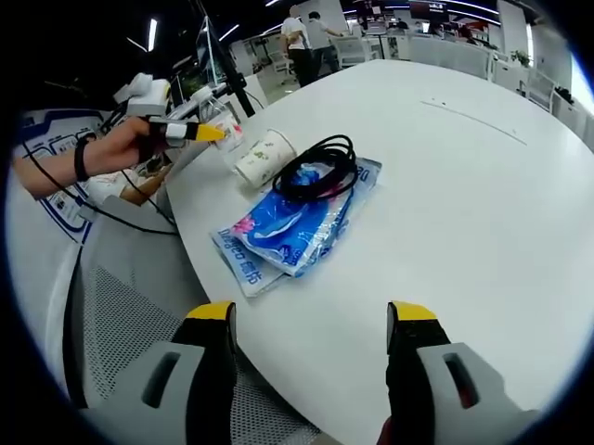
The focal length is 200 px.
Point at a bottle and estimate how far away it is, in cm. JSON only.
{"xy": [215, 113], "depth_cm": 26.4}
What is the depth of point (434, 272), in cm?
15.2
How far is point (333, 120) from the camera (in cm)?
37.7
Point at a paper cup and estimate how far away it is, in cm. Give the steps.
Pixel: (273, 152)
Endpoints: (245, 180), (286, 139)
Size in the image = √((286 − 245)² + (180 − 139)²) = 58 px
Actual size ≈ 8.5 cm
Distance from the camera = focal length × actual size ÷ size in the image = 200 × 8.5 ÷ 58 = 29.3 cm
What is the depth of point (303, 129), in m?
0.386
